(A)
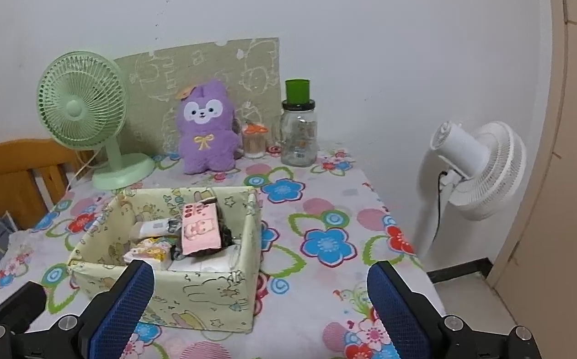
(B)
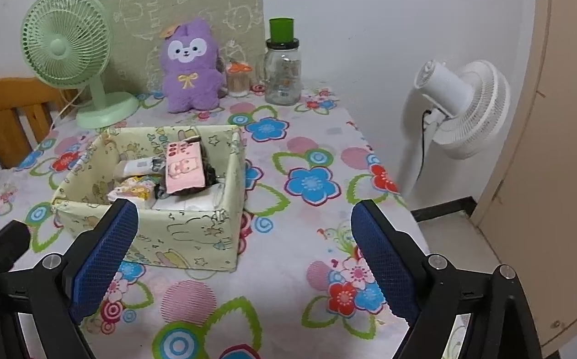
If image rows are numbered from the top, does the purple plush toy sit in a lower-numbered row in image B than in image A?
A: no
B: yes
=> B
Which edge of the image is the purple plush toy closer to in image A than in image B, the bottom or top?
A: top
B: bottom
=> B
